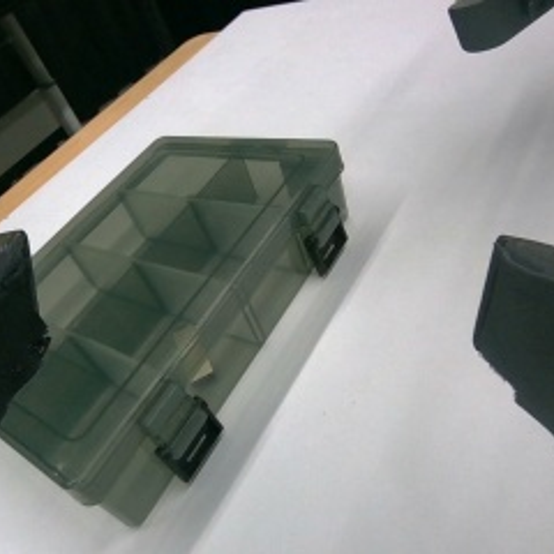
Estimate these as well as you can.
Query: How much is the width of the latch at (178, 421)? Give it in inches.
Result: Approximately 1.0 in
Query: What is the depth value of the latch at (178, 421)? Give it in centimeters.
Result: Approximately 18.6 cm
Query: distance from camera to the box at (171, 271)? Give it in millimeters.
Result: Approximately 232 mm
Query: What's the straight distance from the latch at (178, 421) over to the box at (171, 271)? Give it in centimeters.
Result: Approximately 7.3 cm
